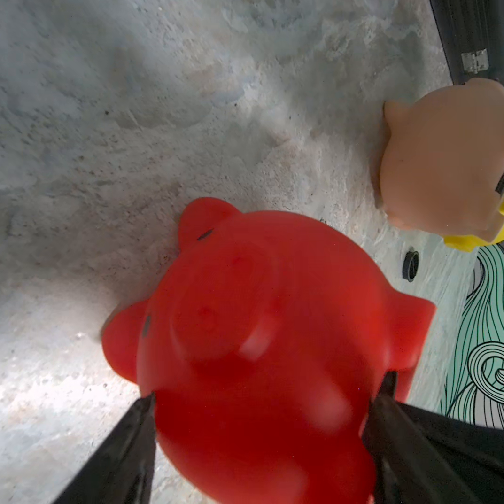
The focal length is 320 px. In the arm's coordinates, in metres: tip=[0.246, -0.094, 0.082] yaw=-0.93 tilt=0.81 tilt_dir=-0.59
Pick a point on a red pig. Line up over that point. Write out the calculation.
Red pig: at (268, 334)
Going straight down, the gripper lands at: (257, 407)
Error right in the image ≈ 0.002 m
Error up in the image ≈ 0.023 m
Image right, in the arm's axes = (cos(yaw), sin(yaw)) = (cos(-0.93), sin(-0.93)) = (0.598, -0.802)
Image up, in the arm's axes = (-sin(yaw), cos(yaw)) = (0.802, 0.598)
Move = error right × image right + error up × image up = 0.002 × (0.598, -0.802) + 0.023 × (0.802, 0.598) = (0.020, 0.012) m
New position = tip + move = (0.246, -0.094) + (0.020, 0.012) = (0.266, -0.082) m
Distance to move = √(0.020² + 0.012²) = 0.023 m
Already lined up (within 0.02 m)? 0.023 ≥ 0.02, so no
